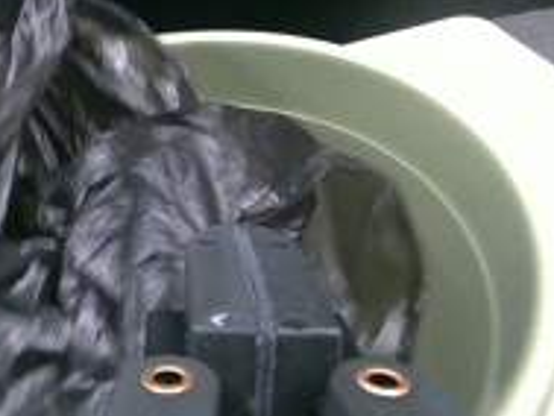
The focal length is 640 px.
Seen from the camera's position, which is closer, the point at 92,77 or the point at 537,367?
the point at 537,367

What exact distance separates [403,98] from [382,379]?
0.566 ft

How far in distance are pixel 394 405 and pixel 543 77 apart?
0.574m

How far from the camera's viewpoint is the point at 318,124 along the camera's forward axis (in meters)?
0.266

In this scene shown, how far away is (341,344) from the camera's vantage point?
0.266ft

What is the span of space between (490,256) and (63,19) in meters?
0.153

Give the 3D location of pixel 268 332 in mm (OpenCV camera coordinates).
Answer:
(-1, 16, 80)

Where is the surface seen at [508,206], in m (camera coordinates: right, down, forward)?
(0.064, 0.000, 0.194)

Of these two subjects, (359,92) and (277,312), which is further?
(359,92)

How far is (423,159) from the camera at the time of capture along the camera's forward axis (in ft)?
0.775

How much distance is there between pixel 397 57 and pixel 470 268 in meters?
0.434

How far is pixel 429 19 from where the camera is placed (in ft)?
4.898

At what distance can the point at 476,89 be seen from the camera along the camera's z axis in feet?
1.882

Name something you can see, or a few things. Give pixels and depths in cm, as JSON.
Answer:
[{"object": "bin", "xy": [461, 241], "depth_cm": 22.0}]

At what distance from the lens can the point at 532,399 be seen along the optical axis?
144mm

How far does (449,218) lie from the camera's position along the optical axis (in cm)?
22.8

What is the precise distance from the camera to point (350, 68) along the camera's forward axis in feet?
0.806

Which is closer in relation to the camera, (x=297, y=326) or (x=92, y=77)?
(x=297, y=326)
